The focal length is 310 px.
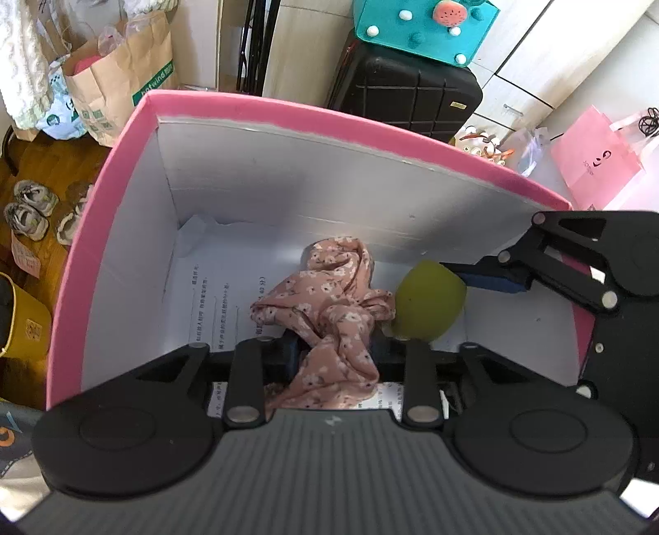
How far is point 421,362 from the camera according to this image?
8.7 cm

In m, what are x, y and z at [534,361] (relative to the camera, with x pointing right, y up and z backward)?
(0.115, -0.061, -0.139)

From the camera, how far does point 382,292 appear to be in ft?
0.51

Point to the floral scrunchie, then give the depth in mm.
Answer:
[330, 312], 123 mm

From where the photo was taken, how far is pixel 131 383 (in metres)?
0.06

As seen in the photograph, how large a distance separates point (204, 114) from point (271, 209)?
0.06 meters

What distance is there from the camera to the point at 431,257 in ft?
0.63

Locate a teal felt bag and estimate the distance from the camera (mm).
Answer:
(425, 28), 507 mm

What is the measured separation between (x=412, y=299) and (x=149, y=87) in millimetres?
841

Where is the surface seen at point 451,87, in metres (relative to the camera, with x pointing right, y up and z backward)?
(0.285, 0.396, -0.616)

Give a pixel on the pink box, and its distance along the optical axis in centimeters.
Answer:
[312, 118], 9.9 centimeters

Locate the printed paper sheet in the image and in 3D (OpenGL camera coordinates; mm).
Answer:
(213,303), at (-66, -28, -161)

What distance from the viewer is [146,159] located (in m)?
0.09

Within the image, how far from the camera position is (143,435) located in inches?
1.75

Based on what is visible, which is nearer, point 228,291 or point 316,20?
point 228,291

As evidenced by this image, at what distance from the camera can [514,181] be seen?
0.399 feet

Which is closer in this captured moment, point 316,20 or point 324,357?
point 324,357

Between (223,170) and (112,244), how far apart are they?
5.9 centimetres

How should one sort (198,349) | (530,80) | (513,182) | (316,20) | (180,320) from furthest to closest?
(530,80), (316,20), (180,320), (513,182), (198,349)

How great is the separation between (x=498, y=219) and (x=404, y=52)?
0.62 meters

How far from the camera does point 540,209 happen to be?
0.443 feet
